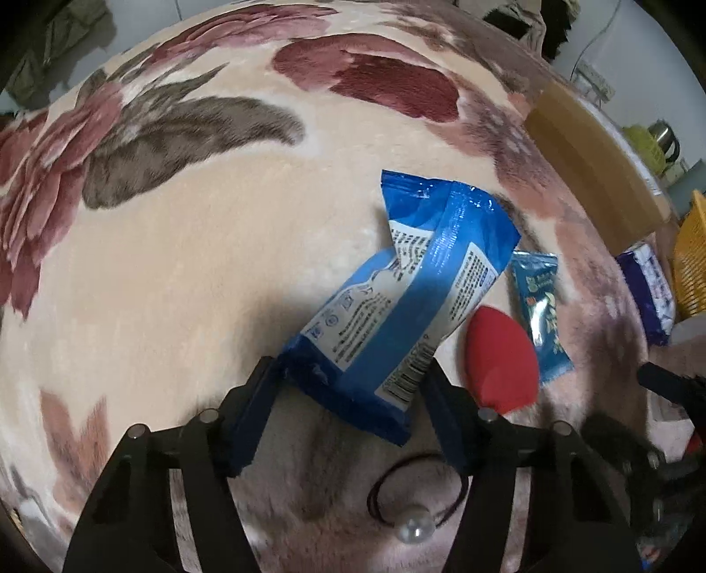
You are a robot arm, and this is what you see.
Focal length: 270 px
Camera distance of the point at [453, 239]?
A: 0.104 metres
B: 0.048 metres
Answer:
A
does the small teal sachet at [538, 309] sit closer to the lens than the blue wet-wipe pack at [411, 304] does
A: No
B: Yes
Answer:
A
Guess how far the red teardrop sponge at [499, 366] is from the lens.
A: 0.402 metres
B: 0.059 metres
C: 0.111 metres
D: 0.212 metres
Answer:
C
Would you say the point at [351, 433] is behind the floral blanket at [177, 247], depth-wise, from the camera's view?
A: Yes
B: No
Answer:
B
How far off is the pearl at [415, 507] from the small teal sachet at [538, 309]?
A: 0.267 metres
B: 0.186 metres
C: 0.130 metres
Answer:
C
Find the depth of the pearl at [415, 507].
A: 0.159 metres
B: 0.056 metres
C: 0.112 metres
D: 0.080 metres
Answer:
C
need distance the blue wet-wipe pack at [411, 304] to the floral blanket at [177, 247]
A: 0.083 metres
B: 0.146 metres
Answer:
B
